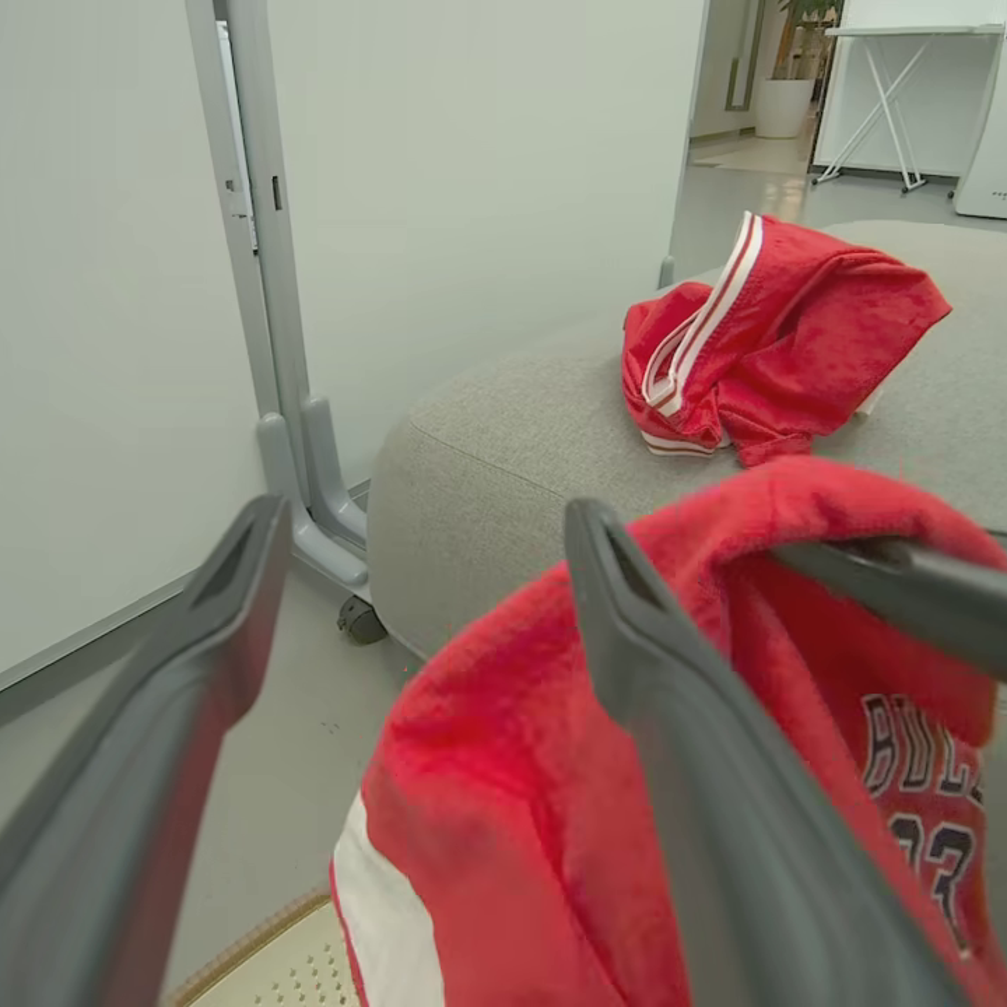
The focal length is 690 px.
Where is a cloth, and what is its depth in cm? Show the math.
Location: (764, 354)
Opposite edges: (720, 278), (839, 425)
Span in the image = sqrt((839 - 720)**2 + (425 - 278)**2) = 189 px
Physical span ~ 12.0 cm
Distance = focal length * physical span / span in the image = 690 * 12.0 / 189 = 43.8 cm
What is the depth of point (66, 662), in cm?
80.2
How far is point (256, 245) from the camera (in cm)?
75.0
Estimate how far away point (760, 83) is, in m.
4.315
